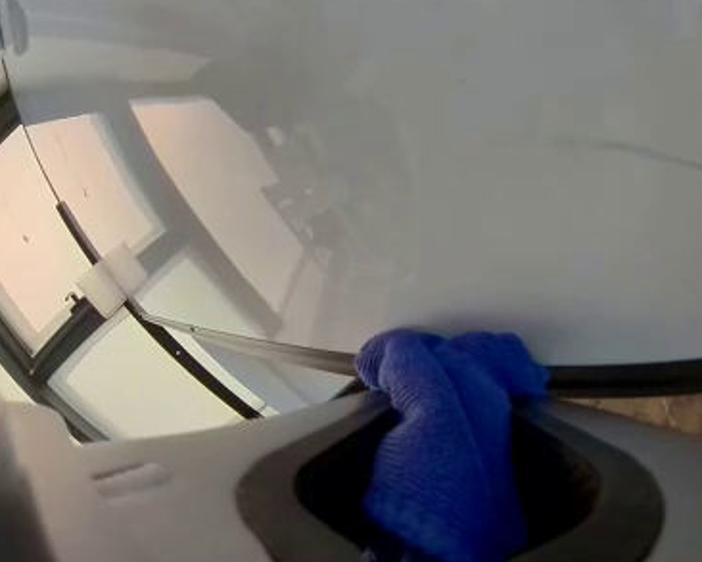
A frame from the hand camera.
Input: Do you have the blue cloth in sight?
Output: Yes.
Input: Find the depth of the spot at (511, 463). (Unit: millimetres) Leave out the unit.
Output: 79
